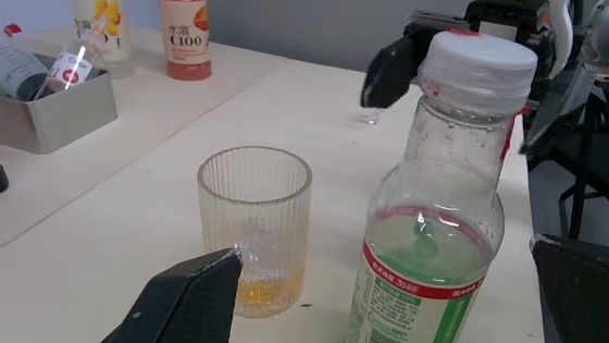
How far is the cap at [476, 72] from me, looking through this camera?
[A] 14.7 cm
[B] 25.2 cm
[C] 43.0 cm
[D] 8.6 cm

A

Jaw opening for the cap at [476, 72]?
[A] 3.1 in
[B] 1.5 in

B

